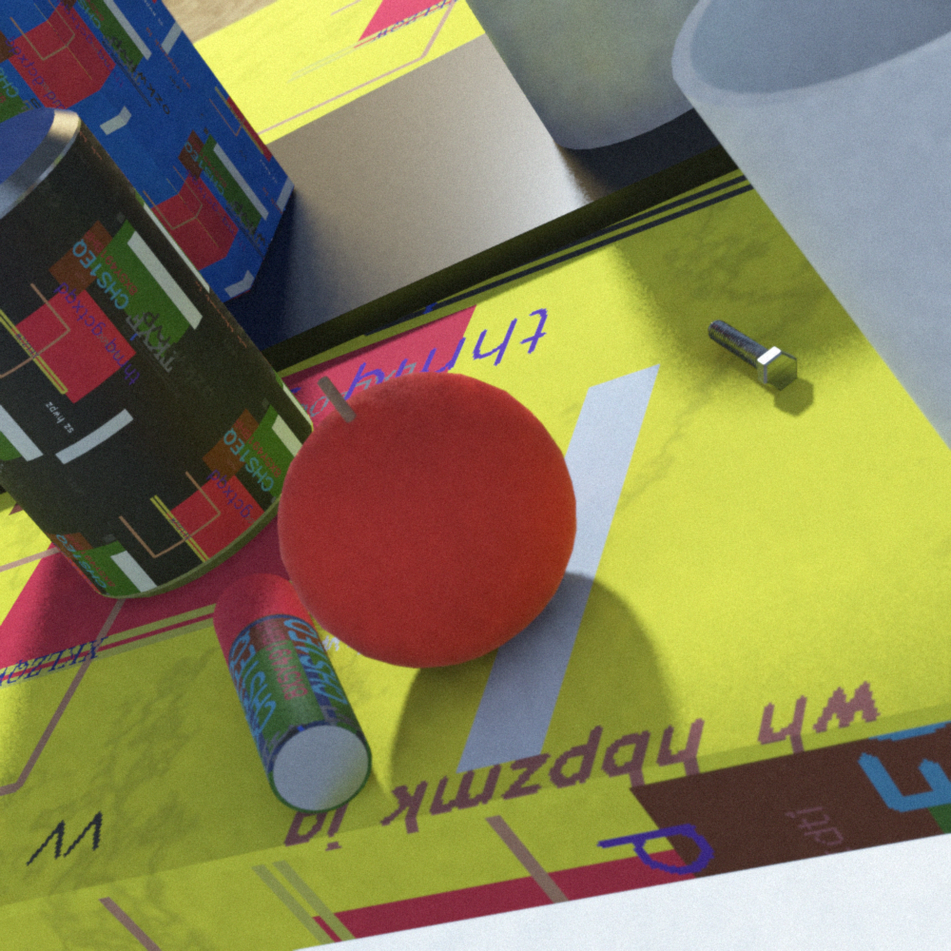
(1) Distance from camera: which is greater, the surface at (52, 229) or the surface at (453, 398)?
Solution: The surface at (52, 229).
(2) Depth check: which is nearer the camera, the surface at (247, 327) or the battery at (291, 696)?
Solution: The battery at (291, 696).
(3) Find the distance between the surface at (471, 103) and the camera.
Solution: 25.1 inches.
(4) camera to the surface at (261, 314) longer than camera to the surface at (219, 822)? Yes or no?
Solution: Yes.
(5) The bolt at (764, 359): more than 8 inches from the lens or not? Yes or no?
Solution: Yes.
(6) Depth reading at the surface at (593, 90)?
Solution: 21.1 inches.
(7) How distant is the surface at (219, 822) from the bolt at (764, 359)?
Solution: 5.9 inches.
